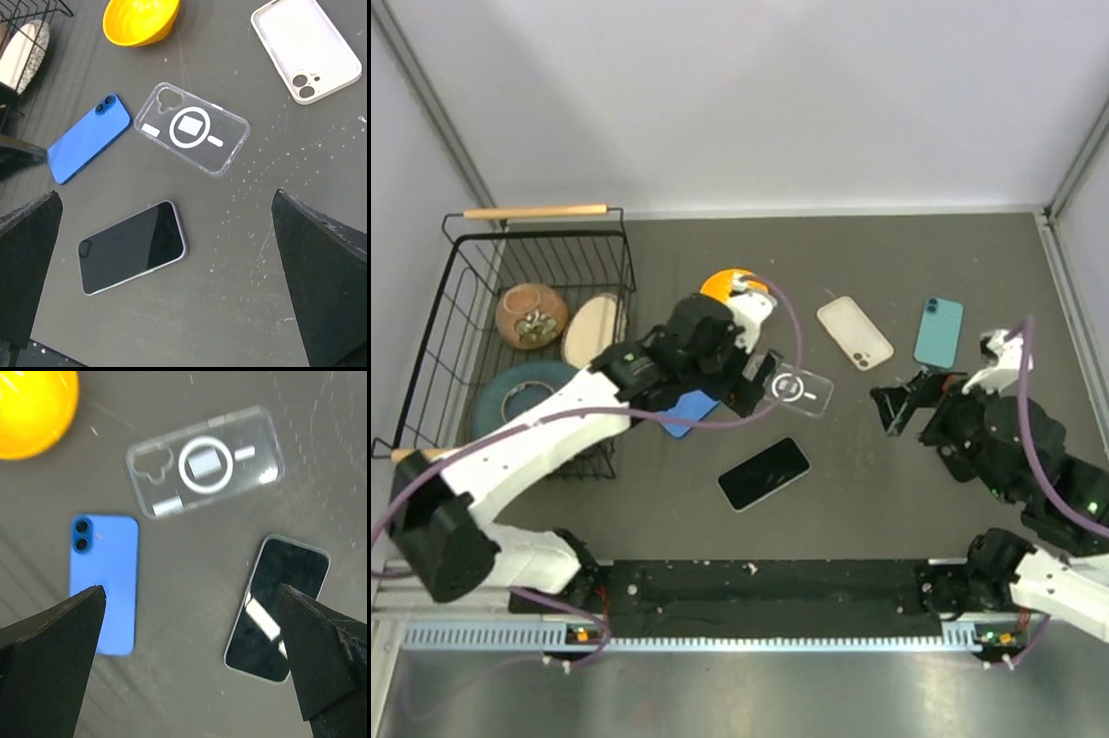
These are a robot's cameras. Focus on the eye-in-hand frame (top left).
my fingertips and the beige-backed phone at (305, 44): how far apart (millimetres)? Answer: 343 millimetres
